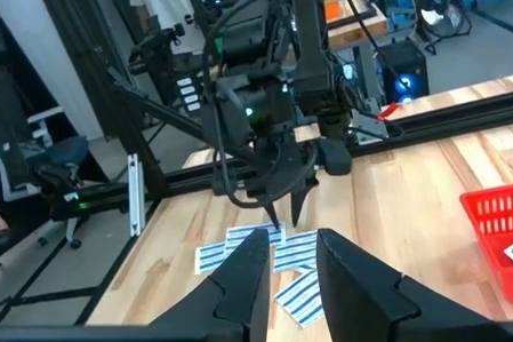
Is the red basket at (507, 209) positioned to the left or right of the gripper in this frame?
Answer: The red basket at (507, 209)? right.
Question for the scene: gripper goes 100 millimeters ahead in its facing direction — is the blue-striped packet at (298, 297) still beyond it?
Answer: Yep.
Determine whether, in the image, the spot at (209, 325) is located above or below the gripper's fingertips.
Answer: The spot at (209, 325) appears below the gripper's fingertips in the image.
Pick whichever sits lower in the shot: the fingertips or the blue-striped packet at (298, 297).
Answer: The blue-striped packet at (298, 297) is lower in the shot.
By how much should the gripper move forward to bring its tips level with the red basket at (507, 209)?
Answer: 261 millimeters in the pointing direction.
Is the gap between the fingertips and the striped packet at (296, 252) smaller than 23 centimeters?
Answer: Nope.
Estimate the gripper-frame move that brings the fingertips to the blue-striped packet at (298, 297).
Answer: Move the gripper 29 millimeters to the right, 214 millimeters down and 256 millimeters forward.
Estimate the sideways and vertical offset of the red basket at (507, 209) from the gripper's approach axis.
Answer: To center the red basket at (507, 209) on the tool axis, the gripper moves 247 millimeters to the right and 106 millimeters down.
